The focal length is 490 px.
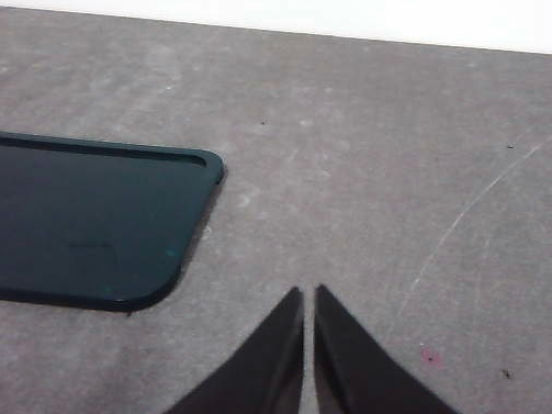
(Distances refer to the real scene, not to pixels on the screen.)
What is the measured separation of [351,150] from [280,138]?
0.210 ft

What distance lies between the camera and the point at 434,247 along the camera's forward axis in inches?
12.62

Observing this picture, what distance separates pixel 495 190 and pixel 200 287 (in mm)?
239

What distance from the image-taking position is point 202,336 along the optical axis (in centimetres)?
26.2

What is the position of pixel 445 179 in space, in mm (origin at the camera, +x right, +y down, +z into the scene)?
(135, -22, 387)

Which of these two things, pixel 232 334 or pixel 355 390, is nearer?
pixel 355 390

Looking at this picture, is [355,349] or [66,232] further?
[66,232]

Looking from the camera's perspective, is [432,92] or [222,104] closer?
[222,104]

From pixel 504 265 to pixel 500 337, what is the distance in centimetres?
6.1

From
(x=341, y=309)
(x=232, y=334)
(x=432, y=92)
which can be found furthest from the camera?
(x=432, y=92)

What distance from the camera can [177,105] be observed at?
48.4cm

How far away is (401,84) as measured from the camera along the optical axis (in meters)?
0.55

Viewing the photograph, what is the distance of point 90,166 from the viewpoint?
386 millimetres

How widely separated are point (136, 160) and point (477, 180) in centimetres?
27.1

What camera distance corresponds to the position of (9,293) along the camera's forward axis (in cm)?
27.9

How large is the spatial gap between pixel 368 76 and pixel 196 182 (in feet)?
0.94

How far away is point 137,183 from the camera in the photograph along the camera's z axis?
36.9 centimetres

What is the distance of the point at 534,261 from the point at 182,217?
231mm

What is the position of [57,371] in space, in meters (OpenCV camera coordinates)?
(-0.102, 0.077, 0.245)

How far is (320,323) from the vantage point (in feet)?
0.33

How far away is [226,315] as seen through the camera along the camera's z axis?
273mm

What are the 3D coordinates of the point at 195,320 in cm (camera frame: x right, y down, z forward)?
(-4.2, 6.0, 27.0)

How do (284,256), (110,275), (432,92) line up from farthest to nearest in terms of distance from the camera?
(432,92), (284,256), (110,275)
